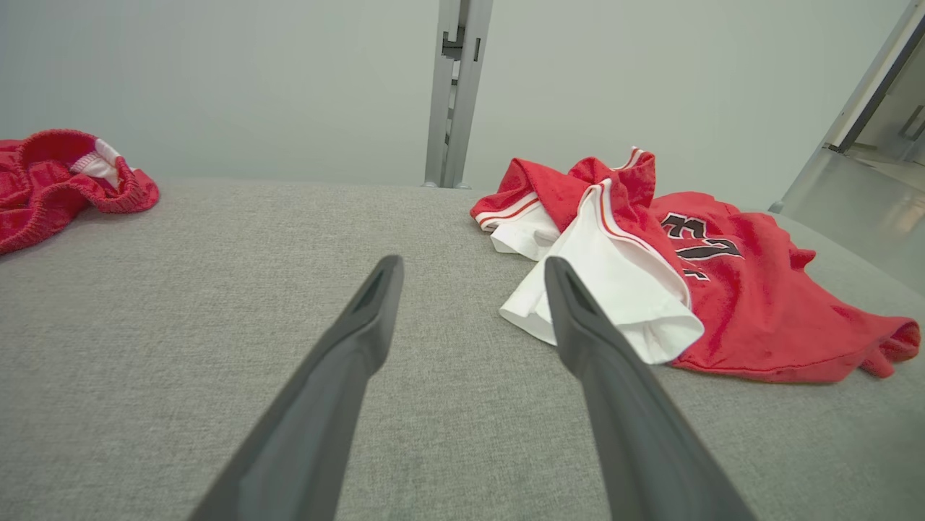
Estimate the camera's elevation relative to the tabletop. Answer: 17.5 cm
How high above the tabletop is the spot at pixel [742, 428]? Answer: 0.0 cm
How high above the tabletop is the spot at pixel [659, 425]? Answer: 12.1 cm
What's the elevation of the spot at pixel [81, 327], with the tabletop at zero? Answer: 0.0 cm
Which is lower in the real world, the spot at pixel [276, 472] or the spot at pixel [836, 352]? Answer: The spot at pixel [836, 352]
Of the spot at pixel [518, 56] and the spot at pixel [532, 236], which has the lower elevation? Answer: The spot at pixel [532, 236]
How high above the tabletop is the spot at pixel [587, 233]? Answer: 4.4 cm
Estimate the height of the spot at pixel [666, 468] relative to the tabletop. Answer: 12.1 cm
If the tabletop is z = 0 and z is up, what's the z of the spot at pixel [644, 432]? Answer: 12.0 cm
